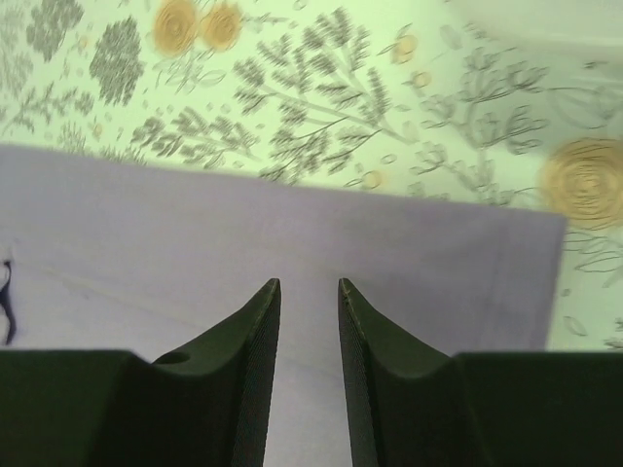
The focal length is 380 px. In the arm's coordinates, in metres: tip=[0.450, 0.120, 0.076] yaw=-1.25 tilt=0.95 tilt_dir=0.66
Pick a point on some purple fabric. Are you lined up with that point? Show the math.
Purple fabric: pixel (169, 247)
Spot straight below the gripper: (359, 273)
Gap right in the picture ≈ -0.137 m
Gap up in the picture ≈ 0.013 m
Picture right, in the arm's axes = (cos(yaw), sin(yaw)) = (cos(-1.25), sin(-1.25)) = (0.315, -0.949)
Picture up, in the arm's axes = (-sin(yaw), cos(yaw)) = (0.949, 0.315)
Move = gap right · picture right + gap up · picture up = -0.137 · (0.315, -0.949) + 0.013 · (0.949, 0.315) = (-0.031, 0.134) m
New position = tip + move = (0.450, 0.120) + (-0.031, 0.134) = (0.419, 0.254) m
Distance to move = √((-0.031)² + 0.134²) = 0.138 m
Lined up (within 0.02 m)? 0.138 ≥ 0.02, so no
